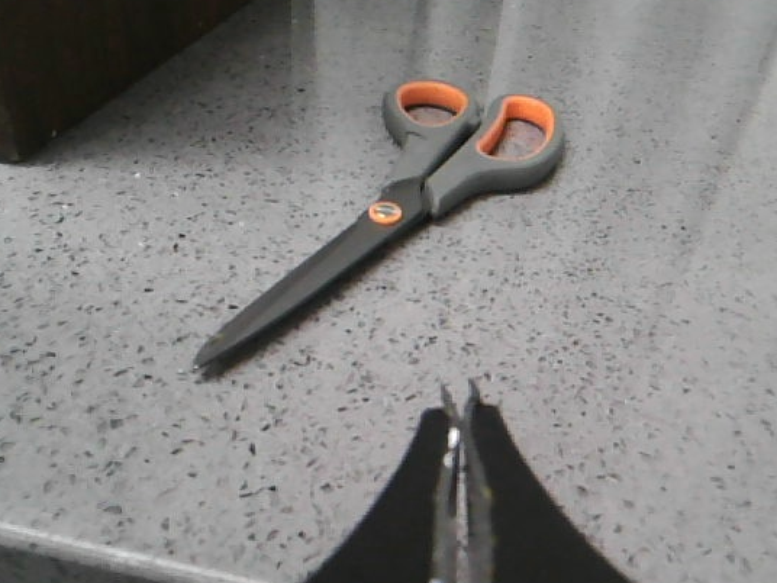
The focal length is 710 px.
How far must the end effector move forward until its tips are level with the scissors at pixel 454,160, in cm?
Close to 14.7 cm.
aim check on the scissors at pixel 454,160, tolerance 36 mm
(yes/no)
yes
